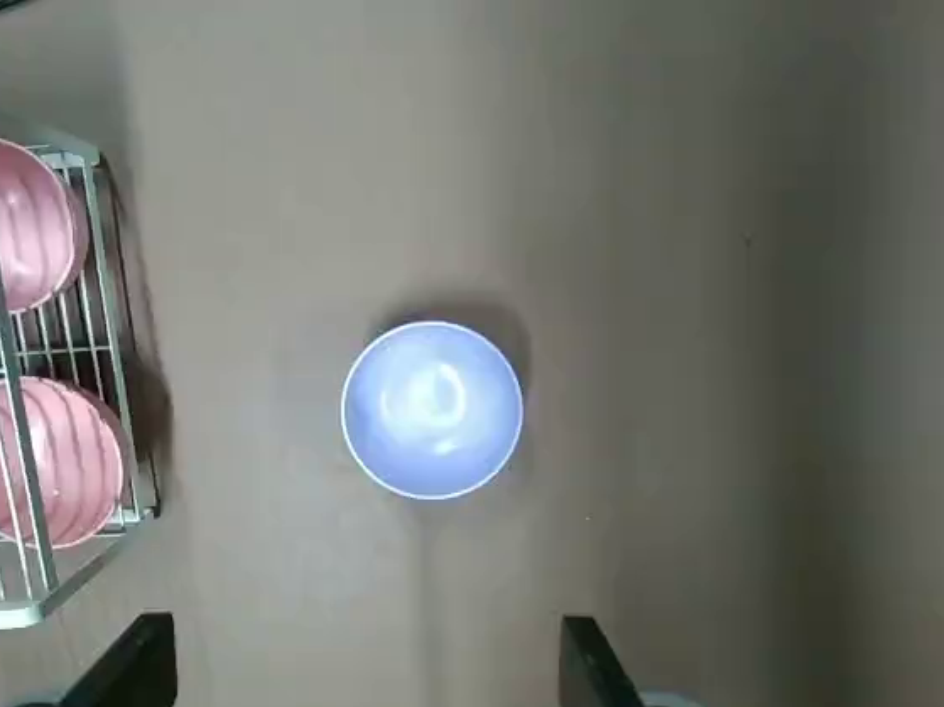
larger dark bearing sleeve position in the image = not in the image
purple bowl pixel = (433,410)
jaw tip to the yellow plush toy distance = can't see any yellow plush toy
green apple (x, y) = no green apple visible
